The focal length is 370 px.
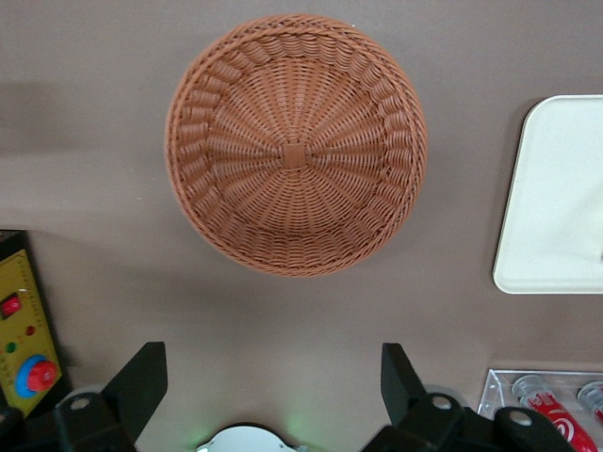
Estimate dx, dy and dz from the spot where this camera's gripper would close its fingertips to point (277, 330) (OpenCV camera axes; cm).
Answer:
(-2.9, 10.1, 40.2)

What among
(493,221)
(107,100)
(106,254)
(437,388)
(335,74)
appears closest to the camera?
(335,74)

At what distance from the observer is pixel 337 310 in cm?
54.8

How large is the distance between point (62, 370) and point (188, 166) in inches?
17.40

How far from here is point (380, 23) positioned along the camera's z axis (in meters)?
0.40

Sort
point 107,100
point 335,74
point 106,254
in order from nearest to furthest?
point 335,74, point 107,100, point 106,254

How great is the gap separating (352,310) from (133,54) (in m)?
0.44

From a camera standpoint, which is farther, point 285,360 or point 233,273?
point 285,360

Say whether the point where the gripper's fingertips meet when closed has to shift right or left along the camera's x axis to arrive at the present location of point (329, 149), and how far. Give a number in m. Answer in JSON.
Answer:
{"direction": "right", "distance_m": 0.043}

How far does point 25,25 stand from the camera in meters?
0.41

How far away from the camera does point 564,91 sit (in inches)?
16.60

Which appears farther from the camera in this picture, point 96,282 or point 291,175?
point 96,282

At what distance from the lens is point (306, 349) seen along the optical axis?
22.77 inches

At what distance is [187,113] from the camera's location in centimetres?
40.1

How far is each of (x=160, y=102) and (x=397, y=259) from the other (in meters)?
0.37

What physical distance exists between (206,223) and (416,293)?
12.30 inches

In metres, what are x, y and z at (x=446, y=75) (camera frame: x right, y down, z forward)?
(0.164, -0.179, 0.419)

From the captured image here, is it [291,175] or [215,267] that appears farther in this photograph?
[215,267]

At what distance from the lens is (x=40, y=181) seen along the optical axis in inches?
19.07

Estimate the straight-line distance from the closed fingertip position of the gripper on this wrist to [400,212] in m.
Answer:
0.30

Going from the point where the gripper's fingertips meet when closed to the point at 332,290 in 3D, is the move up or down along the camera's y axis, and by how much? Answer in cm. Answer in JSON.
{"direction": "down", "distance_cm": 3.5}

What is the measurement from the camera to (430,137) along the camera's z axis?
44.6 cm

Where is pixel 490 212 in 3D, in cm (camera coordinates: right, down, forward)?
(24.6, -2.5, 48.1)

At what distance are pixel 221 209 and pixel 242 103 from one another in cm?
13.3

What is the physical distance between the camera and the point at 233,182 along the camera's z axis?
0.46 metres

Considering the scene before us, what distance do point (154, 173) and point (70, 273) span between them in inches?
8.42

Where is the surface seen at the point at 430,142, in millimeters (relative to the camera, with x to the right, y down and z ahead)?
(155, -109, 448)
